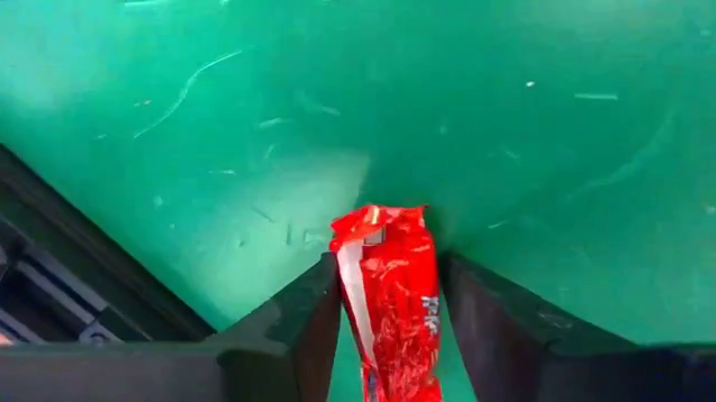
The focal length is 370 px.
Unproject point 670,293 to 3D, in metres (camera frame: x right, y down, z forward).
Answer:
(0.088, 0.026, 0.101)

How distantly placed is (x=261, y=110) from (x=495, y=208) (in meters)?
0.071

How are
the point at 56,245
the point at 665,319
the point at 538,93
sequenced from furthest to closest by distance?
the point at 56,245 > the point at 665,319 > the point at 538,93

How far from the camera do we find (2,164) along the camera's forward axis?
13.0cm

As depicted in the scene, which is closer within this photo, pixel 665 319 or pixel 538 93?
pixel 538 93

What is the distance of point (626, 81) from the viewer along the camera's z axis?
80mm

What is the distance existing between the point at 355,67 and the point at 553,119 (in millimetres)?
50

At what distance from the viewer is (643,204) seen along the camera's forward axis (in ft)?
0.298

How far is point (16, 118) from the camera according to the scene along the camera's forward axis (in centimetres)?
12.5

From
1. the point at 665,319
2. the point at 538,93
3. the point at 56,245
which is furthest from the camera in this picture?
the point at 56,245

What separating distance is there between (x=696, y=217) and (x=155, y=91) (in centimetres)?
15.0

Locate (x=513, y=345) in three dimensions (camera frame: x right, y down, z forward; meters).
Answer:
(0.029, 0.027, 0.066)

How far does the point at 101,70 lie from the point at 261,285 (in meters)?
0.086

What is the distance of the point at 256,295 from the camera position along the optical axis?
0.457 ft

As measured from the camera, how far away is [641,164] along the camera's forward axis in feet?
0.286

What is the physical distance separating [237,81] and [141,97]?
1.33 inches

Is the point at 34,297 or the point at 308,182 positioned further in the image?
the point at 34,297

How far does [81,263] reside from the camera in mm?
137

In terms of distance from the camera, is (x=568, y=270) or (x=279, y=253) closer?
(x=568, y=270)

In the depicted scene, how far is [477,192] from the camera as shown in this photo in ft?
0.324

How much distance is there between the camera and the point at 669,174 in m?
0.087

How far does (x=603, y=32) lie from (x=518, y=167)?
0.034 m

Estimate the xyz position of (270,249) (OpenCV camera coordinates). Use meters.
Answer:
(-0.030, 0.017, 0.126)
